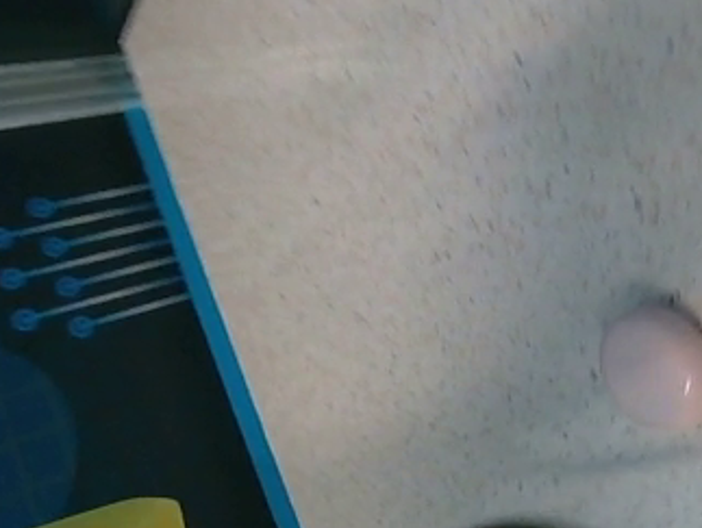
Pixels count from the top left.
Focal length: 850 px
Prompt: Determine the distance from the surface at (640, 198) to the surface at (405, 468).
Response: Roughly 270 millimetres

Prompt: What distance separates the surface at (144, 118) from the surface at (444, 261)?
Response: Roughly 456 millimetres

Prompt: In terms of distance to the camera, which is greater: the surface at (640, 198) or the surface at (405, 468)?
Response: The surface at (405, 468)

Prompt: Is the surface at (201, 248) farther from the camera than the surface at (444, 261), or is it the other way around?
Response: The surface at (201, 248)

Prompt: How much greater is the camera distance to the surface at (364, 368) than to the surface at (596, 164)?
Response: Roughly 208 millimetres

